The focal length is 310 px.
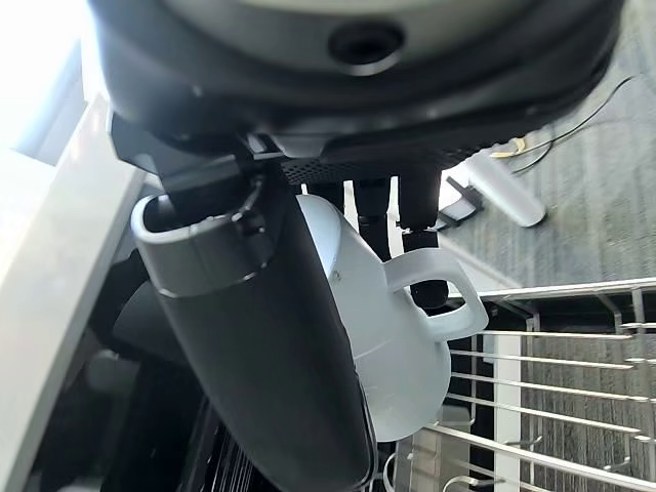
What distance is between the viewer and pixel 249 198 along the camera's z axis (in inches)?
2.52

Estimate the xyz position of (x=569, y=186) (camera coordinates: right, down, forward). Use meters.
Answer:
(0.549, -0.161, 0.708)

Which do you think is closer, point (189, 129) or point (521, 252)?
point (189, 129)

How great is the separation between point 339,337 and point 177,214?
0.166 ft

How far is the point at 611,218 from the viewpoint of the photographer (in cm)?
62.2

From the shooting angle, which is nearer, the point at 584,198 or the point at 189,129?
the point at 189,129

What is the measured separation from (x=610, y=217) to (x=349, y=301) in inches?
30.18

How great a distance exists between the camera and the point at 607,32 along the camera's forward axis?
4.6 cm

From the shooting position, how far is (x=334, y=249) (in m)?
0.107

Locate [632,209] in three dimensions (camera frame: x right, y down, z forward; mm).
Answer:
(590, -91, 598)

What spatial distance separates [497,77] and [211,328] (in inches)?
2.80

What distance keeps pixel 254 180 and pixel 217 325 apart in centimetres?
3.3

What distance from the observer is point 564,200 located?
70.7 cm

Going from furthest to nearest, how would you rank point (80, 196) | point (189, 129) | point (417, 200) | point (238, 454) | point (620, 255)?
point (620, 255)
point (238, 454)
point (80, 196)
point (417, 200)
point (189, 129)

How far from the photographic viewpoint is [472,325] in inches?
5.28

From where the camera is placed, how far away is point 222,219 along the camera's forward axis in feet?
0.199

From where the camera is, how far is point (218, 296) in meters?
0.066
